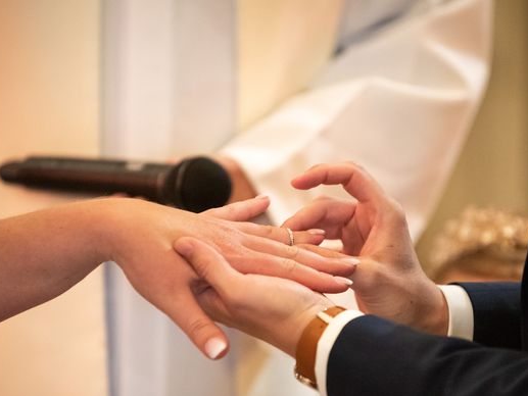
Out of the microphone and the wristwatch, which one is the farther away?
microphone
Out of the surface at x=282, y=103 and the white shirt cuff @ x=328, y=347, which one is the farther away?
surface at x=282, y=103
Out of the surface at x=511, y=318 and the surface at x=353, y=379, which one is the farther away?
surface at x=511, y=318
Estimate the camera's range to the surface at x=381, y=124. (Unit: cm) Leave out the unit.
159.8
